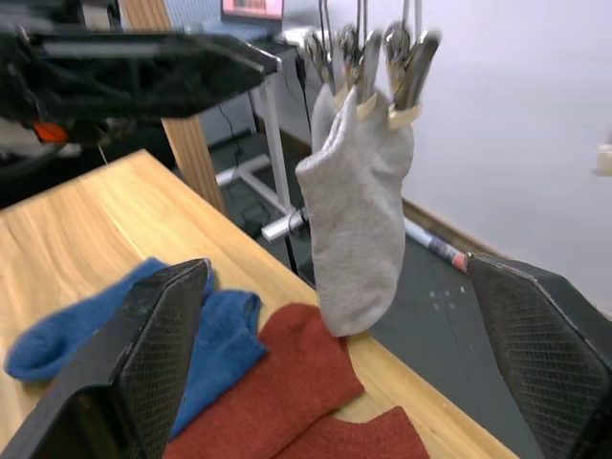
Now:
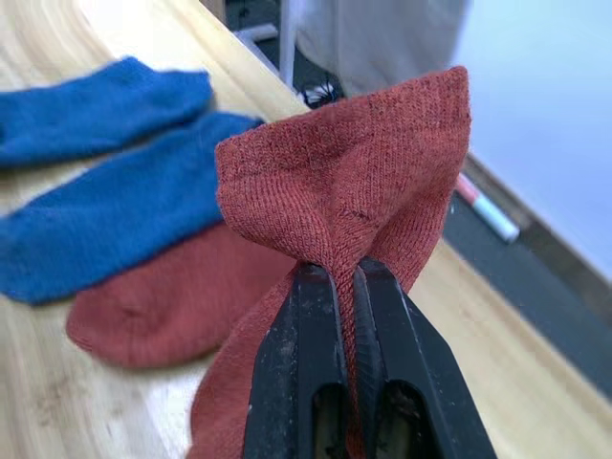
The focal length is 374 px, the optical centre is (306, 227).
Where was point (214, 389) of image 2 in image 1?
out of view
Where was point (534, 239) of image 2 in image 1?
hidden
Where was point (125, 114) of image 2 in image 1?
hidden
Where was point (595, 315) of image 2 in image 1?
out of view
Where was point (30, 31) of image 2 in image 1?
[78, 249]
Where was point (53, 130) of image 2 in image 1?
hidden
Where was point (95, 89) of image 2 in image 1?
[129, 290]
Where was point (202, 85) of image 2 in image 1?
[207, 271]
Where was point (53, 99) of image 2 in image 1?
[99, 305]
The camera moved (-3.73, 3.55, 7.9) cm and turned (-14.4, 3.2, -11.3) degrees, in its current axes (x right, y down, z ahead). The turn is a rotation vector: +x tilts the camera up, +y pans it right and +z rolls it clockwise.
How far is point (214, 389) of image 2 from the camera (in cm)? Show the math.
Same point in image 1: out of view, so can't triangulate
Depth ≈ 11.8 cm
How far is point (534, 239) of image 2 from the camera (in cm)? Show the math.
Same point in image 1: hidden, so can't triangulate
Depth ≈ 104.3 cm
